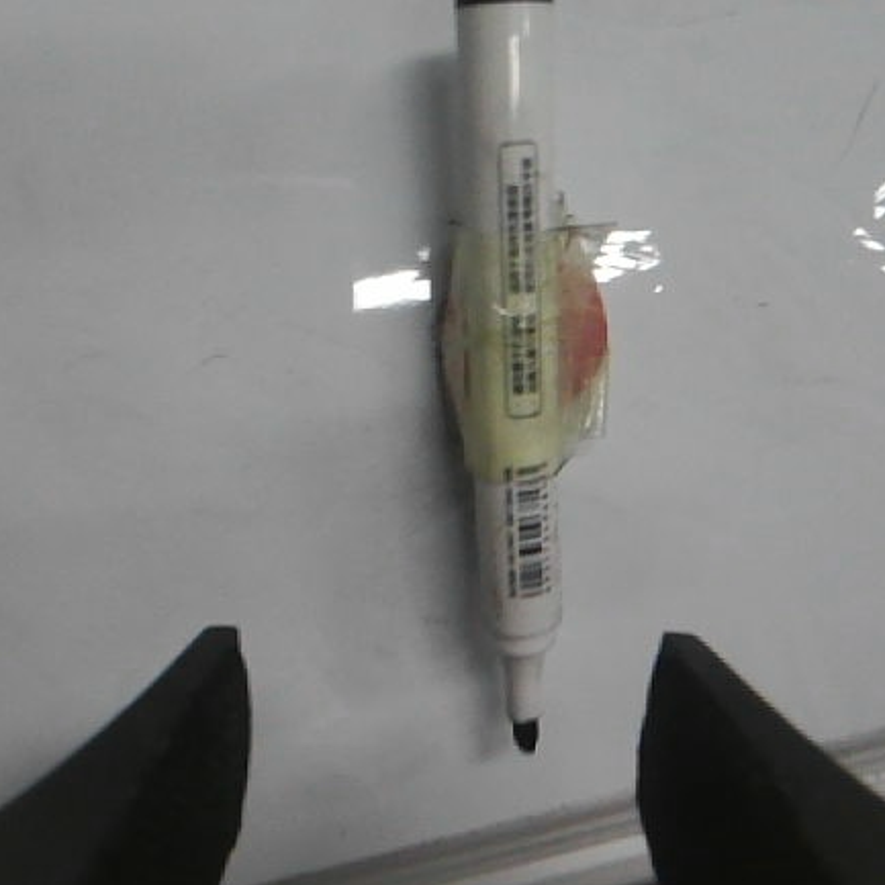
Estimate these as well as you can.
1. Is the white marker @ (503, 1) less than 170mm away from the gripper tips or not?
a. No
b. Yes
b
